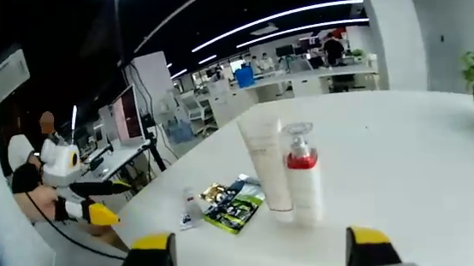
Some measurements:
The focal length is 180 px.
the red-collared pump bottle grasp width (centimetres): 4.5
camera range to the small white tube located at (x=258, y=130) (centimetres): 22.7
the small white tube located at (x=258, y=130) / the red-collared pump bottle located at (x=305, y=181) distance (centimetres): 8.9
